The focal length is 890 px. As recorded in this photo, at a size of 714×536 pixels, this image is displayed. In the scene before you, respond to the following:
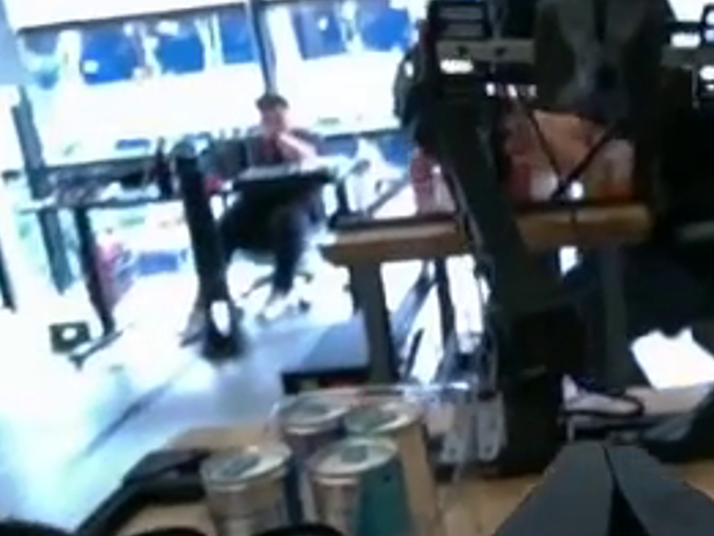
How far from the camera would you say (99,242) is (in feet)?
15.20

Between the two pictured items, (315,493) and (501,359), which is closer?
(315,493)

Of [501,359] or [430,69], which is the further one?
[501,359]

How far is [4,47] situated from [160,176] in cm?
100.5

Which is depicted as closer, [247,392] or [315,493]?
[315,493]

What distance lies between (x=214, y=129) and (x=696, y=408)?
155.09 inches

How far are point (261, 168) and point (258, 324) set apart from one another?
0.74 m

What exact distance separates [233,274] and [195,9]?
1.26 metres

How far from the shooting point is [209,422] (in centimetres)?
338.5

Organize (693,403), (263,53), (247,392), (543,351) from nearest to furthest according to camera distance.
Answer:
(543,351), (693,403), (247,392), (263,53)

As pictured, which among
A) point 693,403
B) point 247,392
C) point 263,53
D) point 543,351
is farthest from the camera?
point 263,53

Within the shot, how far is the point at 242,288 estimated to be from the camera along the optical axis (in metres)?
4.37

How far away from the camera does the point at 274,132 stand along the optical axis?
4.23 meters

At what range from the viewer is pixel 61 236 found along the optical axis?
15.564 feet

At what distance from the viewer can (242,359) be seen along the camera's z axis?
405.3 centimetres

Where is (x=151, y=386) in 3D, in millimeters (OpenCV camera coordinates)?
(-848, 513, 3958)

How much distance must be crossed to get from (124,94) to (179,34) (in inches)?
15.67

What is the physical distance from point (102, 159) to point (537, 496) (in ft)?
15.47

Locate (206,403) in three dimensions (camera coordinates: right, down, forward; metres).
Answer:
(-0.571, 0.535, 3.604)

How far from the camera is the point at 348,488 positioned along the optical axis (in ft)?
1.64

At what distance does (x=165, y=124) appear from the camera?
4539 mm

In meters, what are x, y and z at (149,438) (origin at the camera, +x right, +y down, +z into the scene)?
(-0.736, 0.626, 3.366)

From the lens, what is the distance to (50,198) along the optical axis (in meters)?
4.59
